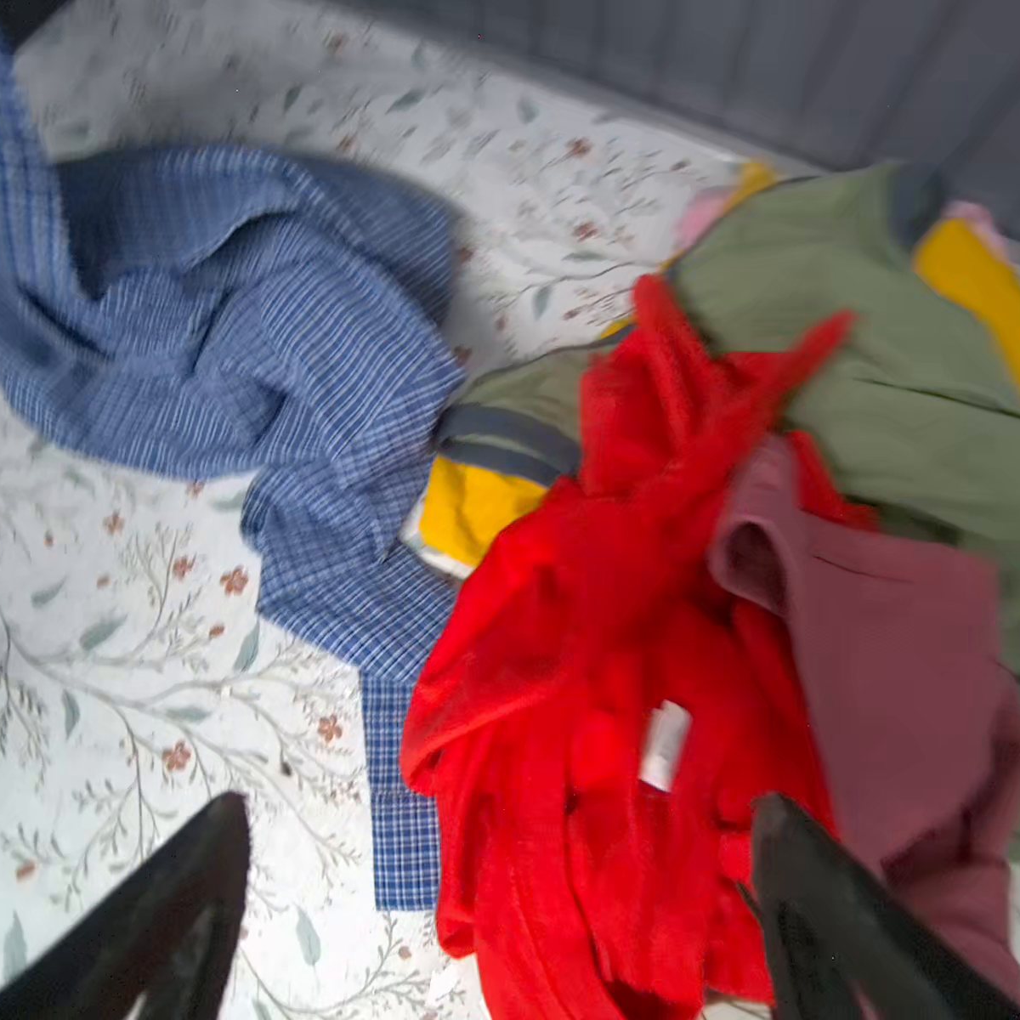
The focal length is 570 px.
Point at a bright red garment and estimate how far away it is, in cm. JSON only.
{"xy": [592, 869], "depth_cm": 21.6}
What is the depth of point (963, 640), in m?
0.224
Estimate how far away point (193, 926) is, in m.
0.077
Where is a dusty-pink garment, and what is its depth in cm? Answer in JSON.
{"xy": [886, 607], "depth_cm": 22.5}
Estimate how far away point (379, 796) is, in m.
0.309
